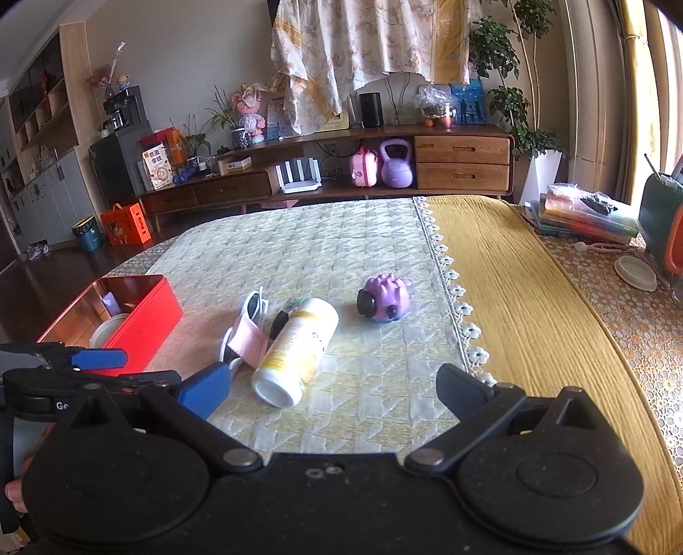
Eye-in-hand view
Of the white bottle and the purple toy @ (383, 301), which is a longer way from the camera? The purple toy.
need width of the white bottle 4.3cm.
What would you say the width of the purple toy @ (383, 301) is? 5.4cm.
